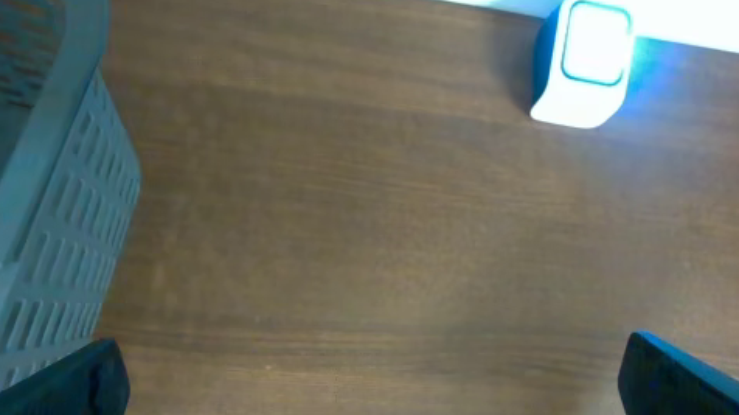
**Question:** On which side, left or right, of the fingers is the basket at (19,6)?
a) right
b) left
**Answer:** b) left

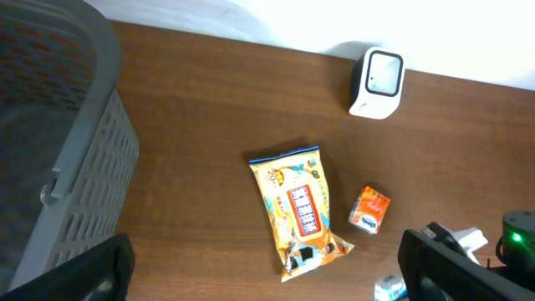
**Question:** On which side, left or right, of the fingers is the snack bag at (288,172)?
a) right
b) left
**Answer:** a) right

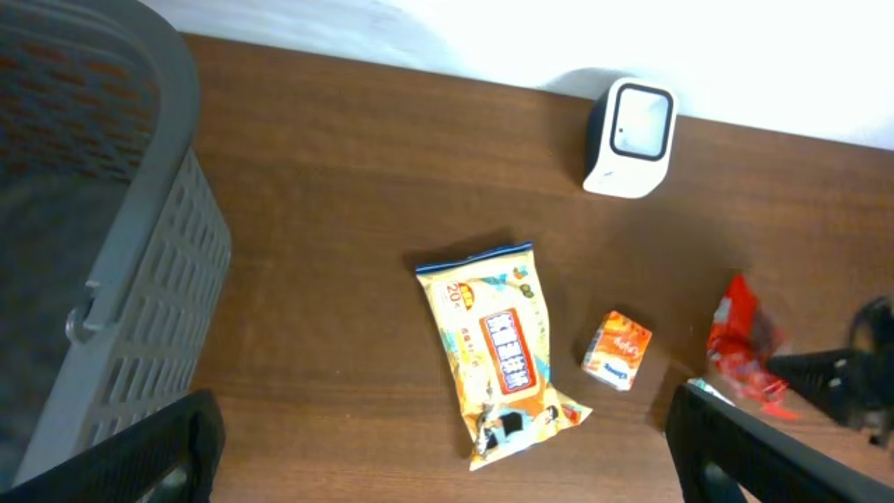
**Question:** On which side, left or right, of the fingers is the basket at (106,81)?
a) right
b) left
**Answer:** b) left

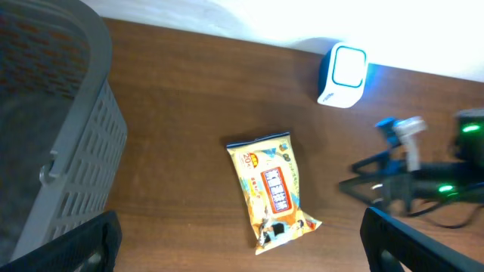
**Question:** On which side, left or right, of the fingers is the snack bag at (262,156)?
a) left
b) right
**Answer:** b) right

